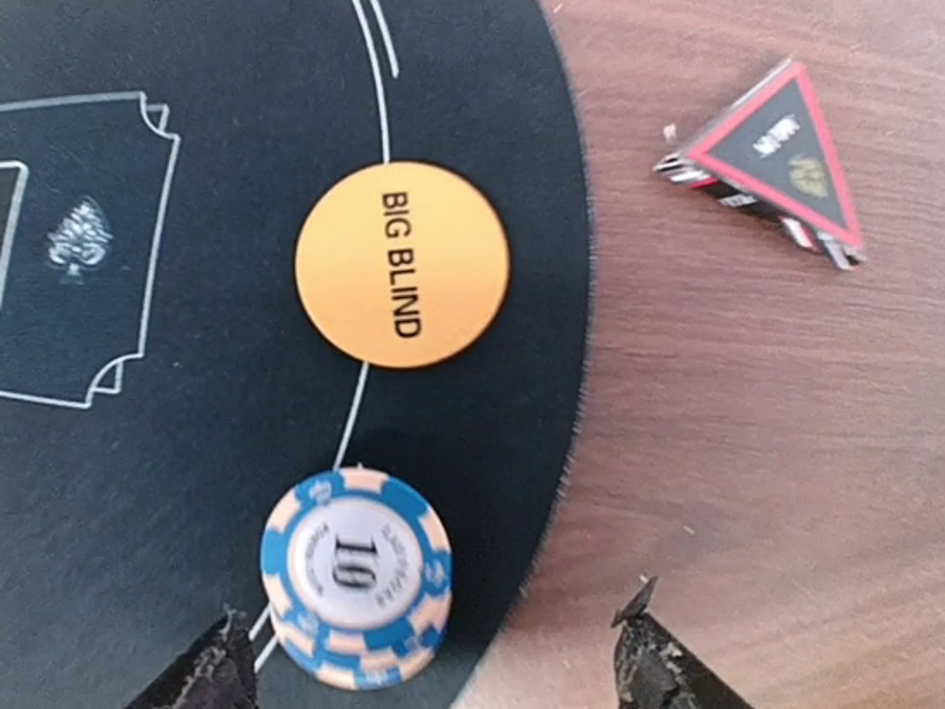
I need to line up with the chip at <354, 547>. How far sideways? Left: 16 millimeters.
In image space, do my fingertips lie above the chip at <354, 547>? No.
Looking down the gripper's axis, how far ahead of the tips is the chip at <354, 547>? 25 millimeters.
